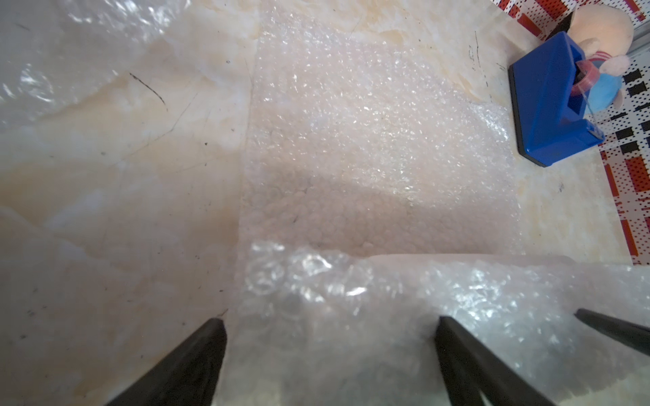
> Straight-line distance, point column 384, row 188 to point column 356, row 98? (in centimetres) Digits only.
7.8
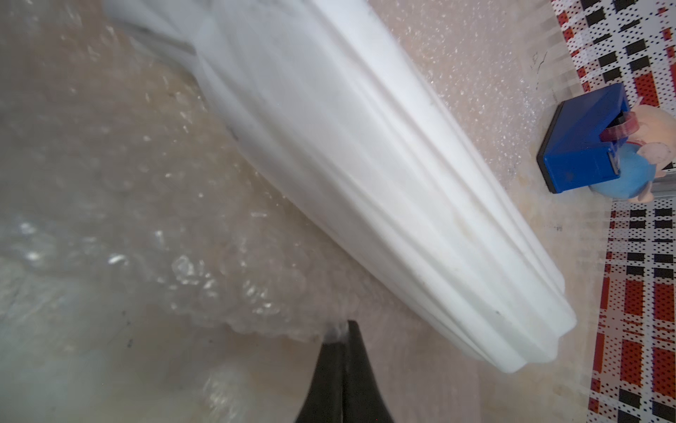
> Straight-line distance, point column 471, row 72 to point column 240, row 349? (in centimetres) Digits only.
31.1
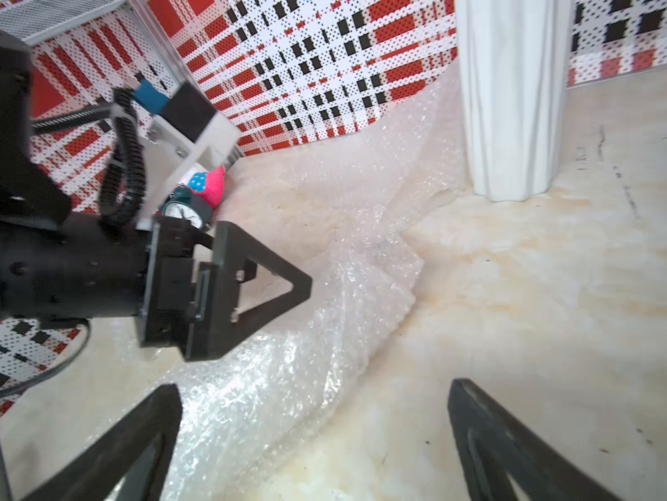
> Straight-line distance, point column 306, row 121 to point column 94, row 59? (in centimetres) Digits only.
46.7
